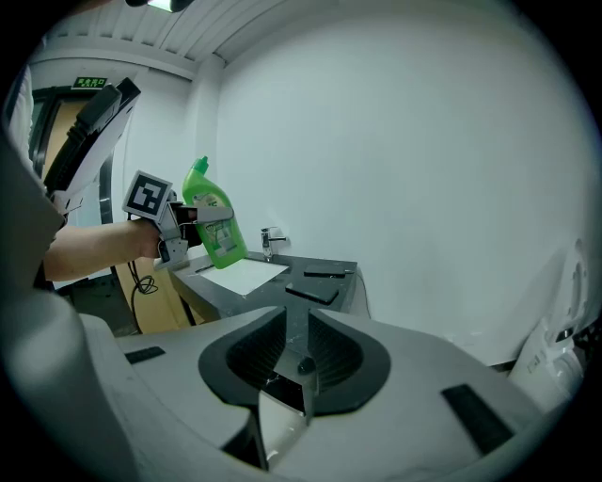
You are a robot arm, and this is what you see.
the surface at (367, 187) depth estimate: 55.1cm
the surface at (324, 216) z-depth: 67.0cm
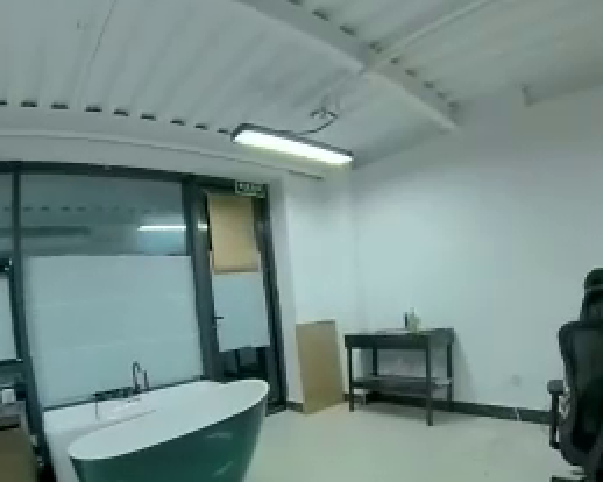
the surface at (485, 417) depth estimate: 270.3cm
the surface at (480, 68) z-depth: 264.2cm
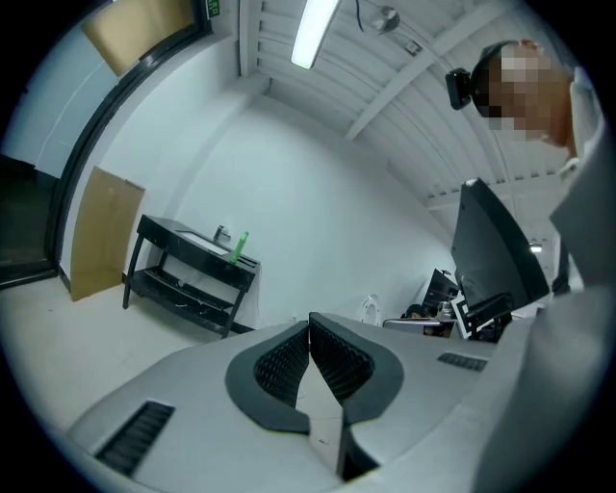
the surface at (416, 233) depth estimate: 202.9cm
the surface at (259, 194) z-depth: 136.8cm
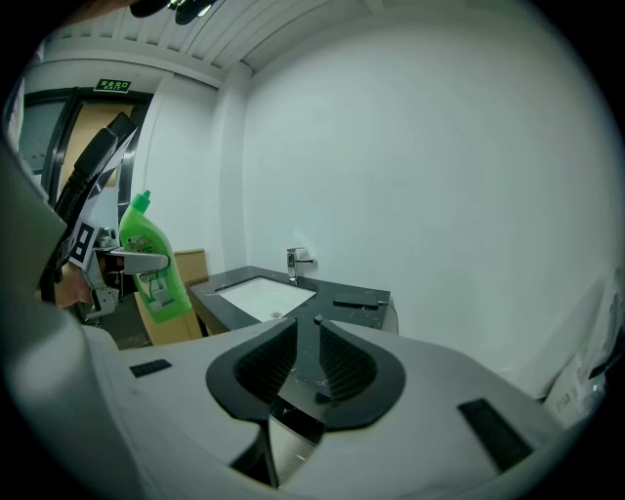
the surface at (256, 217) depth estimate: 97.7cm
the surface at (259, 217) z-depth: 96.3cm
